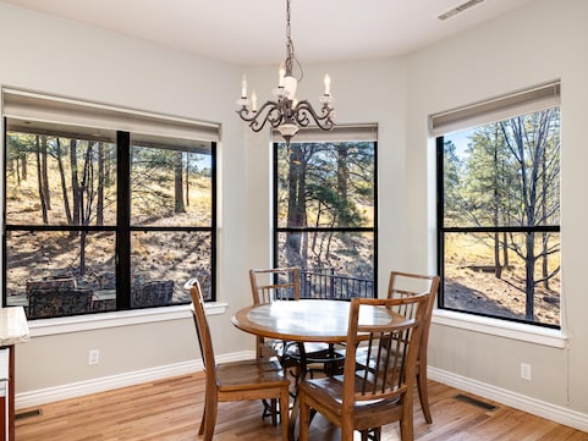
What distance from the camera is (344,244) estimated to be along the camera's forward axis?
4.00 metres

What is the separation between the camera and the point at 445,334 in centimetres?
343

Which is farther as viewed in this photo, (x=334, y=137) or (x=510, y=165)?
(x=334, y=137)

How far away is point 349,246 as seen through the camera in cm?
398

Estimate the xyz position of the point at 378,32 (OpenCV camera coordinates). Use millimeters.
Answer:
(703, -1571, 3347)

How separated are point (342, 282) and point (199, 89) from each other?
7.76 ft

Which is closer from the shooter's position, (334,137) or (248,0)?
(248,0)

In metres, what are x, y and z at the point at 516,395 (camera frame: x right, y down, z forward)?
(1.66, 1.31, 2.90)

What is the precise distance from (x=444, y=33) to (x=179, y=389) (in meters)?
3.75

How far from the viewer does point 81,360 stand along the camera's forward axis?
3099mm

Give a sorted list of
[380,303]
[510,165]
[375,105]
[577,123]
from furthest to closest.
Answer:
[375,105]
[510,165]
[577,123]
[380,303]

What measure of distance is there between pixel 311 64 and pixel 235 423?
328cm

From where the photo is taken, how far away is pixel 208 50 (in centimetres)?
369

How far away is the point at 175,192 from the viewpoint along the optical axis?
3.76 m

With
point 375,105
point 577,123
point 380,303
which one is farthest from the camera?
point 375,105

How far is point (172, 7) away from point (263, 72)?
121 cm

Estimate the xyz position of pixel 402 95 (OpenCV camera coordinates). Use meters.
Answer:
(1.04, -1.19, 3.82)

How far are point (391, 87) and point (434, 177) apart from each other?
976 millimetres

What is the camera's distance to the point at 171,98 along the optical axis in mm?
3623

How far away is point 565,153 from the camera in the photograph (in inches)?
108

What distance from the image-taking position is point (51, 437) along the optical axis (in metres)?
2.43

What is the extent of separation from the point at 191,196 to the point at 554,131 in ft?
10.1
